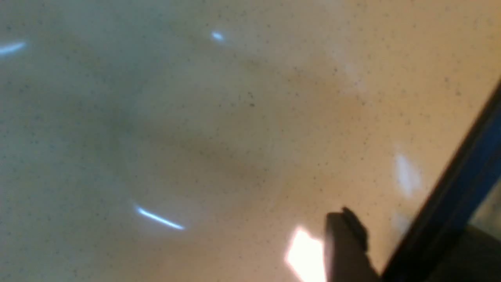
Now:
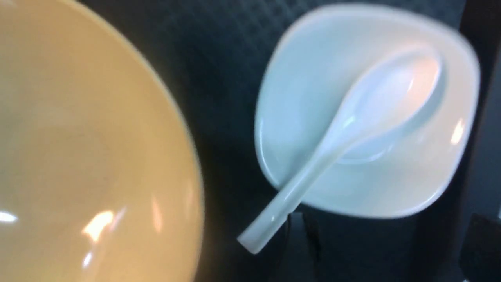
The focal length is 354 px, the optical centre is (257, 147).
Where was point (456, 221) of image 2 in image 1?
out of view
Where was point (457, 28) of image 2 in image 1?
out of view
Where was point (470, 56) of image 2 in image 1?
out of view
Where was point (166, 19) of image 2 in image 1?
out of view
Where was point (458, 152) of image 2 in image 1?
out of view
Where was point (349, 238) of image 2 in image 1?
out of view
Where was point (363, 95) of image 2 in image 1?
out of view
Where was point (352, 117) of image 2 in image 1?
out of view
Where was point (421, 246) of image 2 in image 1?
out of view
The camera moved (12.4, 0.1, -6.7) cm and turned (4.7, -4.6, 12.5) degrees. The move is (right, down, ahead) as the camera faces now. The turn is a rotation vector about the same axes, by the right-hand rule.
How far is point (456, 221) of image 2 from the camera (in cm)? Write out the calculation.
Match in image 1: out of view, so can't triangulate
Estimated depth ≈ 22.3 cm
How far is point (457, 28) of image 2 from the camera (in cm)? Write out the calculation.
Match in image 1: out of view, so can't triangulate
Estimated depth ≈ 22.3 cm
